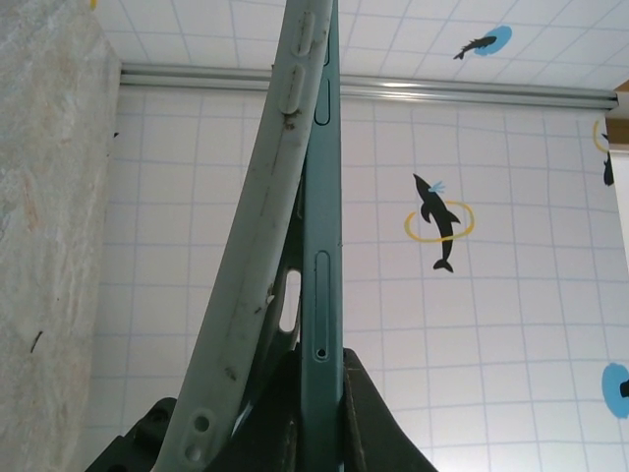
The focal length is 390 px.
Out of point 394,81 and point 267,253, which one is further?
point 394,81

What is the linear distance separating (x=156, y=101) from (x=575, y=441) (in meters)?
0.954

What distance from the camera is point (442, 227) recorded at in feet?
2.334

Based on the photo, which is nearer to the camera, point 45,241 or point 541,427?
point 45,241

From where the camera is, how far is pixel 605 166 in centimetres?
77.7

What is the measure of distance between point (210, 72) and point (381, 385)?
0.620 meters

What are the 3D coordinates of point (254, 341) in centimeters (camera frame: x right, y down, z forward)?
(-1.1, 2.0, 7.5)

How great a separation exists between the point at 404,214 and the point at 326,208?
2.128 feet

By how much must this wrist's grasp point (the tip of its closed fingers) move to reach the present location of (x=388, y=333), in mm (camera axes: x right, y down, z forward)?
(128, 132, 567)

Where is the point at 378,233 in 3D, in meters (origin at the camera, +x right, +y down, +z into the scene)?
(0.118, -0.008, 0.694)

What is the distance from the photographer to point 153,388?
0.595 metres

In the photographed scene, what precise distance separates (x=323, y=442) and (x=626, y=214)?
0.981 m

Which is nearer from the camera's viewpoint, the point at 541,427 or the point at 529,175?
the point at 541,427

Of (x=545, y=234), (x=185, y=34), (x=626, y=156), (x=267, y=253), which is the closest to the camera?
(x=267, y=253)

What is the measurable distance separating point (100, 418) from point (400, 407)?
1.549 feet

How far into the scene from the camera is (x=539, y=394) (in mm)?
675

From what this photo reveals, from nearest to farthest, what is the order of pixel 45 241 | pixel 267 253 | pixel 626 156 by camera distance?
pixel 267 253
pixel 45 241
pixel 626 156

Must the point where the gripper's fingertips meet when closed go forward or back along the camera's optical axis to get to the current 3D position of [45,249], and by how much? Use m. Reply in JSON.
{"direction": "forward", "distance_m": 0.319}

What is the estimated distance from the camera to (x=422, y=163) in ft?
2.396

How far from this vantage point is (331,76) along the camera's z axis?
0.292 feet

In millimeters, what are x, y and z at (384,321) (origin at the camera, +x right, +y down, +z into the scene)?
(123, 144, 666)

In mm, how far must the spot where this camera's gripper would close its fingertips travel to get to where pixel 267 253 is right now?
37

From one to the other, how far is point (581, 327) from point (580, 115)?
1.418 feet

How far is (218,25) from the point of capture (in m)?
0.583

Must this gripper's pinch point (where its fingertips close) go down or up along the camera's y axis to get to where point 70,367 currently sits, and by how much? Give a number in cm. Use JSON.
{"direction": "down", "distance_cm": 12.6}

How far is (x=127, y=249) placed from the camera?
632 millimetres

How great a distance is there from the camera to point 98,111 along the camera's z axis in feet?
1.772
